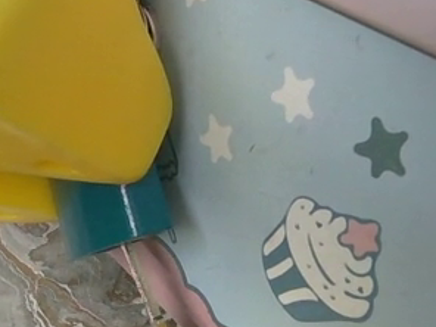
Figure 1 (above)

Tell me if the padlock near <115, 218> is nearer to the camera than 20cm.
Yes
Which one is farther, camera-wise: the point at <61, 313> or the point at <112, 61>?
The point at <61, 313>
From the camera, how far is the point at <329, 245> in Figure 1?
7.9cm
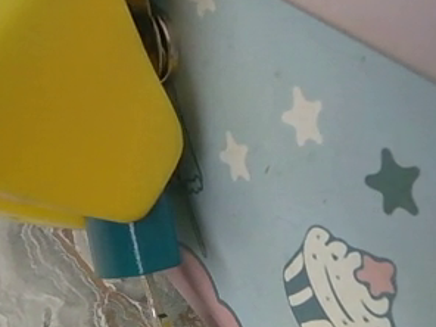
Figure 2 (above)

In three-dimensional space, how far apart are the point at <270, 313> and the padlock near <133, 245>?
2.3cm
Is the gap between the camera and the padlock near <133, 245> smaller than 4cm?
No
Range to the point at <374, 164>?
6.4cm
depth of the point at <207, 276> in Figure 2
9.7cm
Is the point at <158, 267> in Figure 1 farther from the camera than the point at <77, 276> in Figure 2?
No
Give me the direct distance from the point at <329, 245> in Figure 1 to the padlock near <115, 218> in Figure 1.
3.1cm
